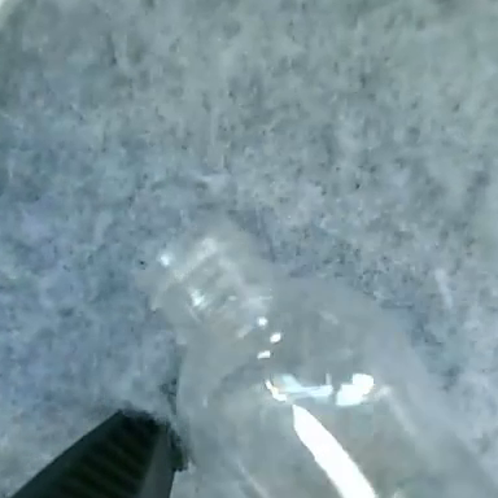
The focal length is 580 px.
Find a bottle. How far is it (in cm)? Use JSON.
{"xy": [313, 411], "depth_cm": 11.6}
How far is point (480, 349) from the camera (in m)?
0.125
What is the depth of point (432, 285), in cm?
12.1
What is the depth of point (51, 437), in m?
0.119
